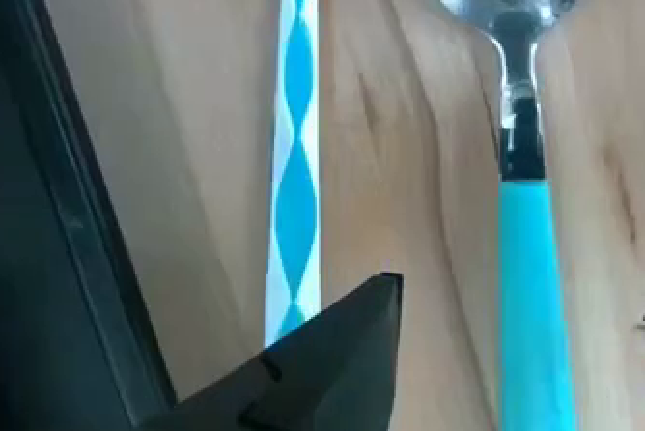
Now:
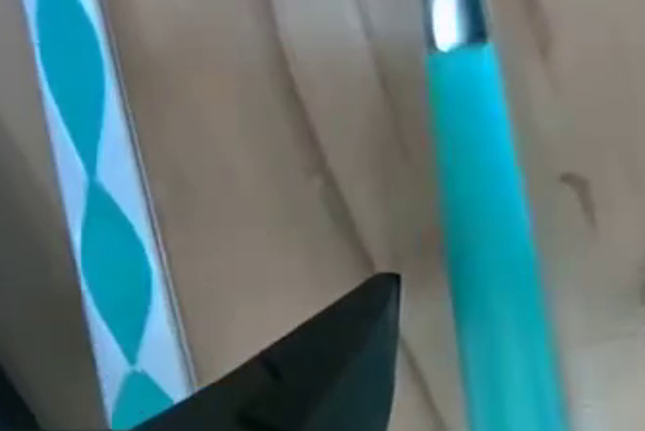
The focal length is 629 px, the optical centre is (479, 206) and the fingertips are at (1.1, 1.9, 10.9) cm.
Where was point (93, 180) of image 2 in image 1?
[293, 304]
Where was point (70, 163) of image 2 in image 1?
[279, 293]
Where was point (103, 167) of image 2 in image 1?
[302, 294]
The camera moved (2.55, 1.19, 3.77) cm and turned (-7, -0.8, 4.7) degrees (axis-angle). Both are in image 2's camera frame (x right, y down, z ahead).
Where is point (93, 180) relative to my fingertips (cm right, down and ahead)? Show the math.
Match in image 1: (293, 304)
Lens distortion: small
Corrected for the turn = (293, 304) rotated by (7, 0.8, -4.7) degrees = (310, 240)
Parallax in x = 310 - 93 = 217 px
Pixels from centre = 310 - 479 = -169 px
Depth = (focal length * move right - pixels from centre * move ahead) / parallax = (629 * 2.55 - (-169) * 3.77) / 217 = (1603.95 - (-637.13)) / 217 = 2241.08 / 217 = 10.3 cm
Right of the camera = (x - centre x) * depth / focal length = (93 - 479) * 10.3 / 629 = -6.3 cm
Down from the camera = (y - centre y) * depth / focal length = (180 - 206) * 10.3 / 629 = -0.4 cm
From the fingertips = (right, down, depth) - fingertips = (-6.3, -0.4, 10.3) - (1.1, 1.9, 10.9) = (-7.4, -2.3, -0.6) cm
Would the fingertips close on that exact spot? no
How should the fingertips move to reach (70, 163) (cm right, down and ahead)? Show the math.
Match in image 1: (279, 293)
Lens distortion: small
Corrected for the turn = (279, 293) rotated by (7, 0.8, -4.7) degrees = (295, 231)
Parallax in x = 295 - 70 = 225 px
Pixels from centre = 295 - 479 = -184 px
Depth = (focal length * move right - pixels from centre * move ahead) / parallax = (629 * 2.55 - (-184) * 3.77) / 225 = (1603.95 - (-693.68)) / 225 = 2297.63 / 225 = 10.2 cm
Right of the camera = (x - centre x) * depth / focal length = (70 - 479) * 10.2 / 629 = -6.6 cm
Down from the camera = (y - centre y) * depth / focal length = (163 - 206) * 10.2 / 629 = -0.7 cm
From the fingertips = (right, down, depth) - fingertips = (-6.6, -0.7, 10.2) - (1.1, 1.9, 10.9) = (-7.7, -2.6, -0.7) cm
Would the fingertips close on that exact spot? no
